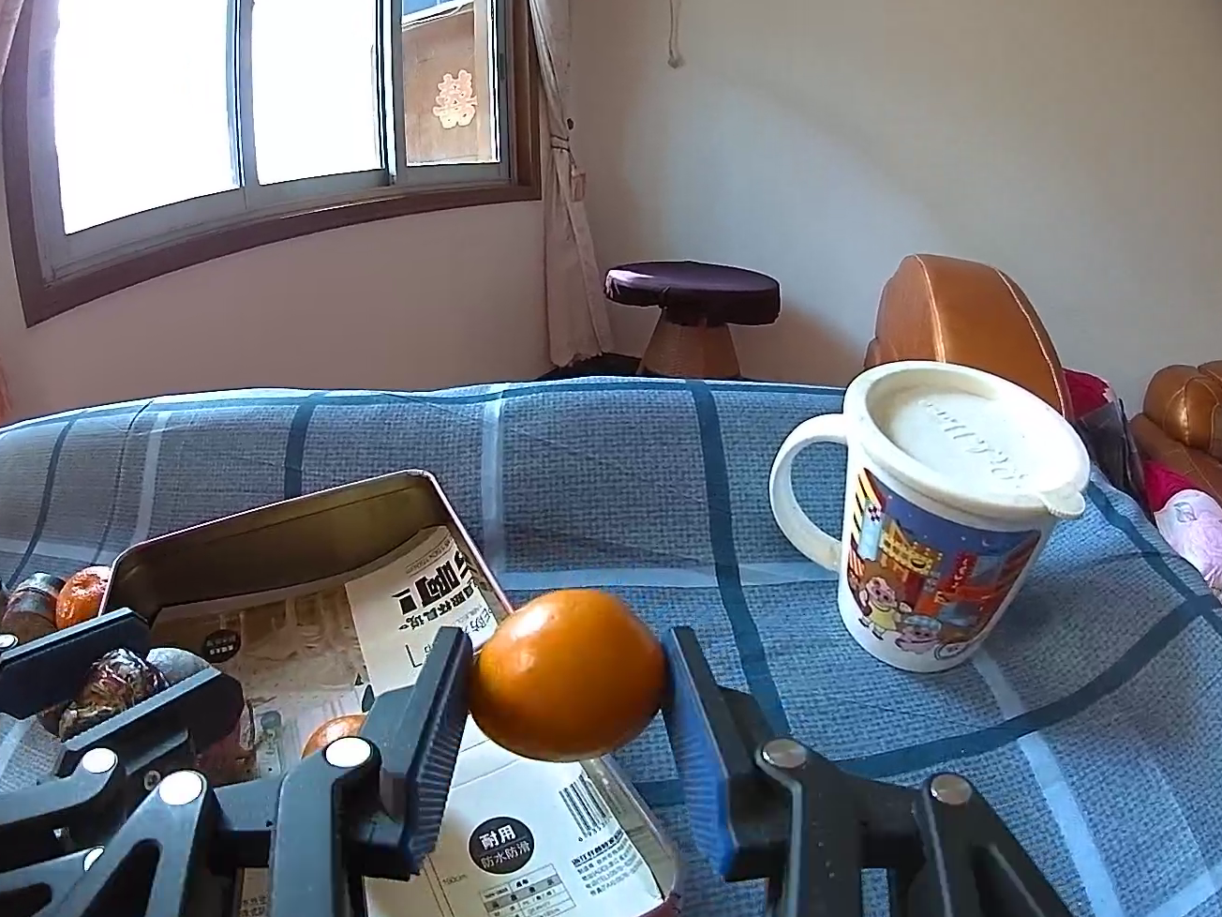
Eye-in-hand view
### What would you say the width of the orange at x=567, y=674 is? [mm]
Approx. 36 mm.

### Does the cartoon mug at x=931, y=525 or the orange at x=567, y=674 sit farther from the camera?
The cartoon mug.

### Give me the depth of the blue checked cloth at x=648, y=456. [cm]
Approx. 26.6 cm.

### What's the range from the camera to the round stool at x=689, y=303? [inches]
Approx. 68.4 in.

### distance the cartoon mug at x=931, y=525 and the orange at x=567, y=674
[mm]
Approx. 129 mm.

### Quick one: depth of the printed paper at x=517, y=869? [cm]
Approx. 13.8 cm.

